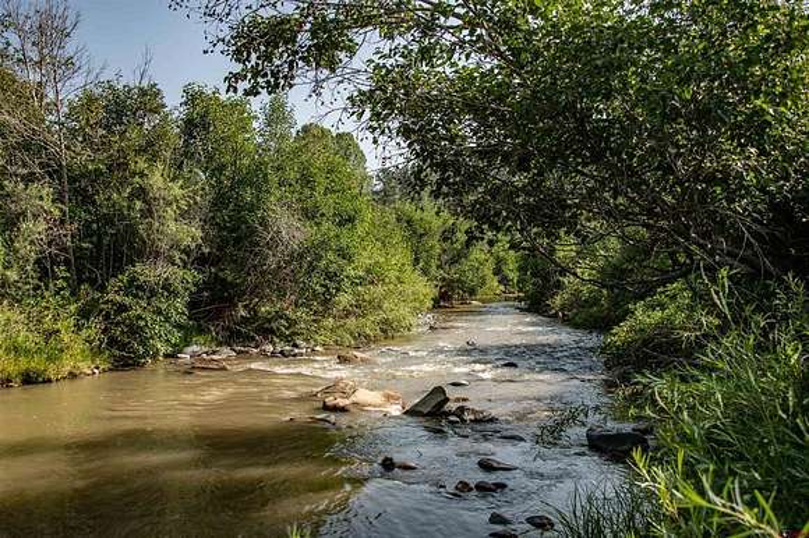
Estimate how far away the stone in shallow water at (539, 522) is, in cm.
705.5
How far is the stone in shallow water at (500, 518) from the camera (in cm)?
720.7
